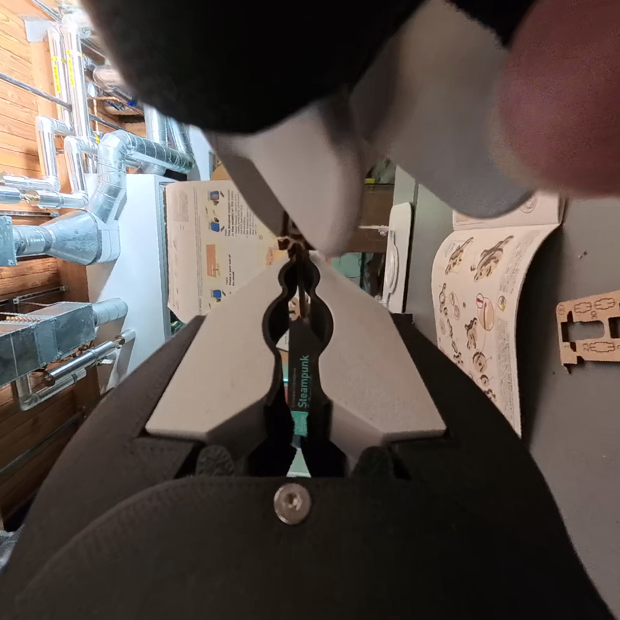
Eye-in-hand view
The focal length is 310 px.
The scene depth at point (120, 35) is 1.3 inches.
The camera's distance to point (445, 323) is greater than its distance to point (342, 253) by 9.3 inches.
The estimated depth of point (113, 394) from the camera is 2.9 inches.
The distance from the camera to point (91, 381) is 131.3 inches.
Of point (4, 401) and point (374, 410), the lower depth value goes to point (374, 410).
From point (120, 35) to point (445, 323) it is 11.9 inches.
Point (91, 381) lies at a distance from point (113, 394) of about 158.9 inches.
